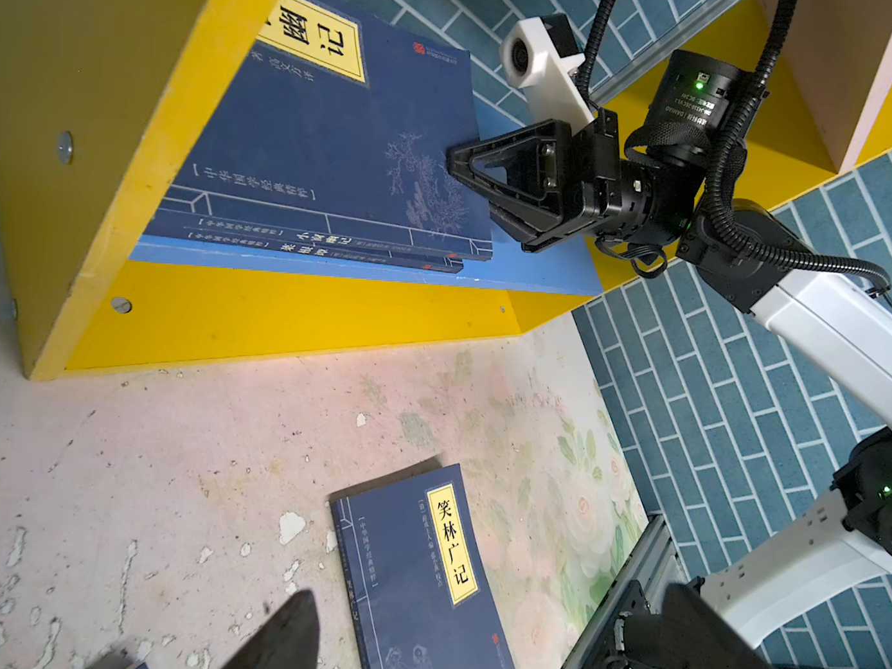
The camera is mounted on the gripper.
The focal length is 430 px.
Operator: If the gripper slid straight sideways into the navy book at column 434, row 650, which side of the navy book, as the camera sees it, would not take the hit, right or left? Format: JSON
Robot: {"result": "left"}
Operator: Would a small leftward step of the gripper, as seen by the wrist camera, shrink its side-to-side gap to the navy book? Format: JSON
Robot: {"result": "yes"}
